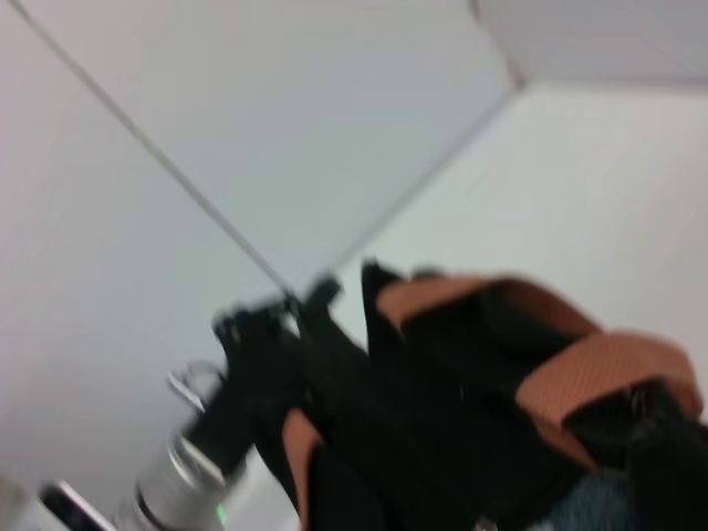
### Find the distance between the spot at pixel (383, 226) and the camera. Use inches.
34.6 inches

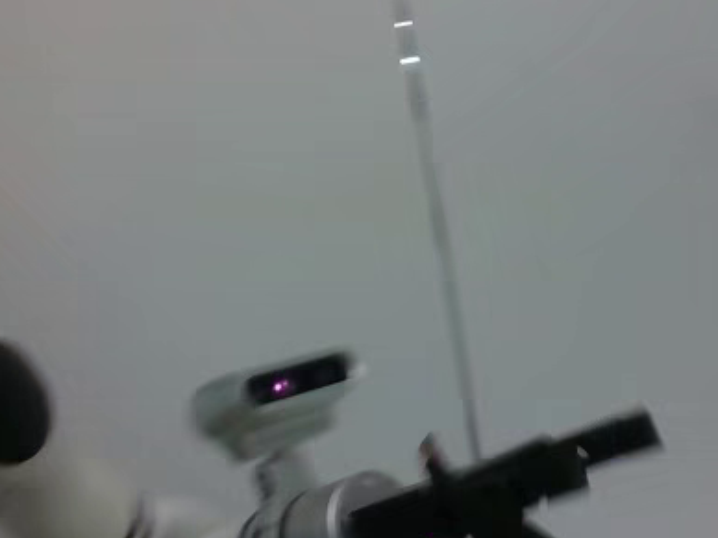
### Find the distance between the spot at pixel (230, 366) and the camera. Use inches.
35.4 inches

